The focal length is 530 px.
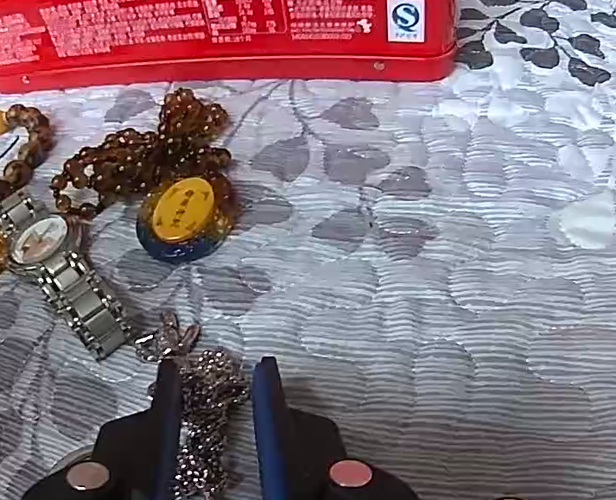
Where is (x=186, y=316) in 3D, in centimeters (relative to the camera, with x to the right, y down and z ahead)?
(-3.6, 2.0, 15.4)

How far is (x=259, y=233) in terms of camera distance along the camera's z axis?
0.173 metres

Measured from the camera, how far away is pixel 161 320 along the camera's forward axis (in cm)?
15.4

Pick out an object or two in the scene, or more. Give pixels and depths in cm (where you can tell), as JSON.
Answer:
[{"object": "metal watch", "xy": [57, 263], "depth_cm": 16.1}, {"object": "brown bead necklace", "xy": [148, 155]}, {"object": "yellow-lidded round tin", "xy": [182, 212], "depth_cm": 17.3}]

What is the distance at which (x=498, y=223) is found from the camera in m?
0.168

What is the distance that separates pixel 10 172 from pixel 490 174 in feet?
0.617

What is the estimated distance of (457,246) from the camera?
0.163 meters

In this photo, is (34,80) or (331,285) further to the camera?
(34,80)

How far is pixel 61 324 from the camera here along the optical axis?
155 mm

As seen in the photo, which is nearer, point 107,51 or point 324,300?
point 324,300

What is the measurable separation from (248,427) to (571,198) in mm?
132

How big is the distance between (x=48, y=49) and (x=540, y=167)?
0.227m

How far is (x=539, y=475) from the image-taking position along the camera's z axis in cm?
11.6

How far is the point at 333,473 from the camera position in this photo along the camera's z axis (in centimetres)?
7.8

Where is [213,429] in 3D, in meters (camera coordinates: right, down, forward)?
(-0.023, 0.046, 0.130)

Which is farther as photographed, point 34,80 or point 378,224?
point 34,80

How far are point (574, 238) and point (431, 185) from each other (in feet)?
0.174

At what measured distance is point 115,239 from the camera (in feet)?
0.580
